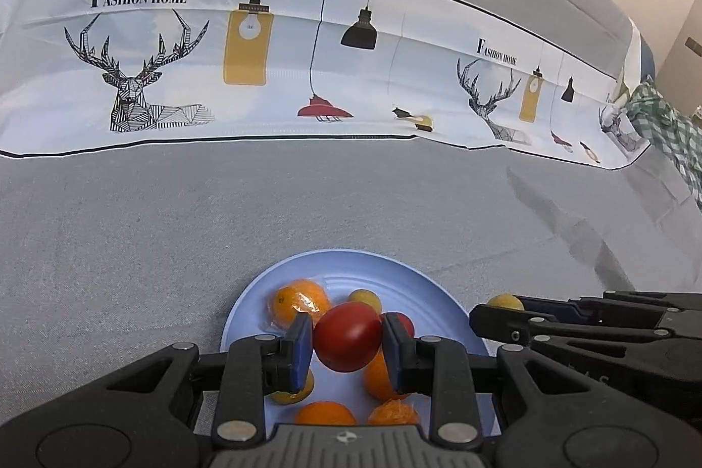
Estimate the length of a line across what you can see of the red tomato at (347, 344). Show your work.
Real size ≈ 2.9 cm
Endpoints: (347, 301), (347, 372)
Apparent size = 372 - 301 = 71 px
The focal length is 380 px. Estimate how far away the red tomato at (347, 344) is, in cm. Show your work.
Distance from the camera = focal length × real size / apparent size = 380 × 2.9 / 71 = 15.5 cm
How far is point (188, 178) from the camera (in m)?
0.330
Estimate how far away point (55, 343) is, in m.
0.185
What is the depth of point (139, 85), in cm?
39.4
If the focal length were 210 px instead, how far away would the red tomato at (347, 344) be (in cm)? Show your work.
Distance from the camera = focal length × real size / apparent size = 210 × 2.9 / 71 = 8.6 cm
